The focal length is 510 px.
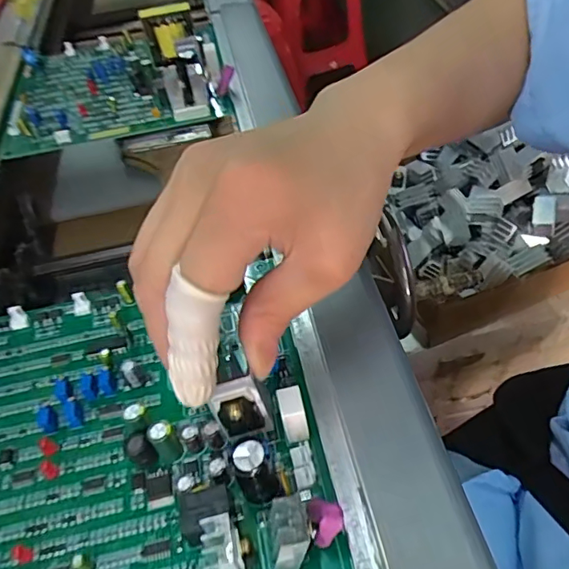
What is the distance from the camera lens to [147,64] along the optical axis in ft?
1.489

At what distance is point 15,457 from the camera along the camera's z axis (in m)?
0.232

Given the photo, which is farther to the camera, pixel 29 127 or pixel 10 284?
pixel 29 127

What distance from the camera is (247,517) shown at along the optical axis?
203 mm

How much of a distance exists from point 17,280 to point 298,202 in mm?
308

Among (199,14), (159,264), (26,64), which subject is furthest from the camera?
(199,14)

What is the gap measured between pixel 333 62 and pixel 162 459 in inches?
82.05

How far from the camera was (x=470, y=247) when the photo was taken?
1.814 ft

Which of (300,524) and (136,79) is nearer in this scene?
(300,524)

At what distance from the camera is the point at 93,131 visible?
1.400 ft

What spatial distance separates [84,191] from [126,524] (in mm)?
406

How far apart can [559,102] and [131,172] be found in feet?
1.364

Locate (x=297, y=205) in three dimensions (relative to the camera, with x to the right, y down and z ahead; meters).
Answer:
(0.005, -0.026, 0.169)

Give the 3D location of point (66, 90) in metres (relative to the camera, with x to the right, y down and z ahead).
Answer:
(-0.197, -0.176, 0.482)

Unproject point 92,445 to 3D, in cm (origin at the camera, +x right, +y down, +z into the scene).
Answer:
(-8.6, 7.2, 23.2)

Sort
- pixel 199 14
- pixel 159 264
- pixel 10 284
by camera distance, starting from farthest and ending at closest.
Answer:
pixel 199 14 > pixel 10 284 > pixel 159 264

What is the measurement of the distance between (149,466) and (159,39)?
1.265ft

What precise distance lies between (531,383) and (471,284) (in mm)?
117

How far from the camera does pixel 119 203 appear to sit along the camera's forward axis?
529mm

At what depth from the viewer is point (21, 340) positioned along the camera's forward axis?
0.917 feet

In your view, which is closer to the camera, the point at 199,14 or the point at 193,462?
the point at 193,462

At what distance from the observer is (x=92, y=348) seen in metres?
0.269

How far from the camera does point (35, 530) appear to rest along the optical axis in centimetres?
21.0
